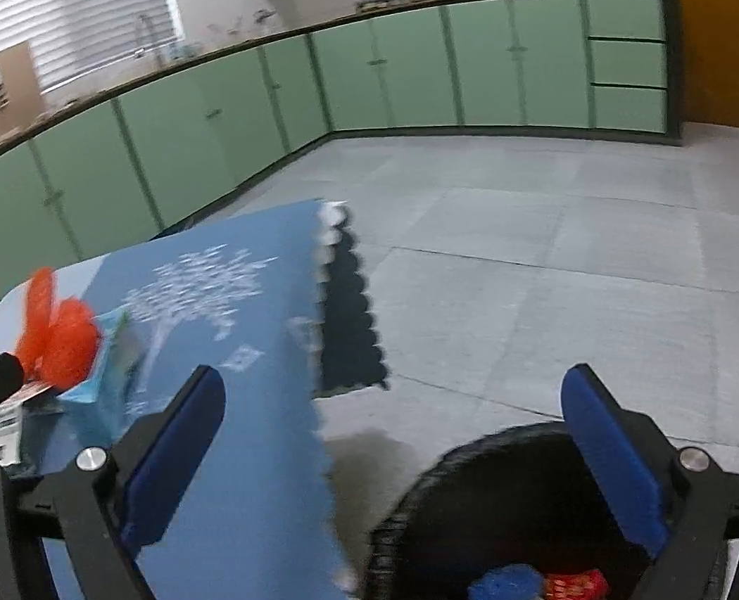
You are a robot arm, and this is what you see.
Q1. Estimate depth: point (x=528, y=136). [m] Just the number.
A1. 1.97

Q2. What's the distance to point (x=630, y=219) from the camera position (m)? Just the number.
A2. 1.20

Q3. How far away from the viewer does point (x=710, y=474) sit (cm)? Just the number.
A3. 6

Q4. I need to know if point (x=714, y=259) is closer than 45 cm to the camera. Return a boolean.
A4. false

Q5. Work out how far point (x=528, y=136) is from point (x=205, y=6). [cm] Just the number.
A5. 214

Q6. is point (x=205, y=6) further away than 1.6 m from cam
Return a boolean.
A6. true

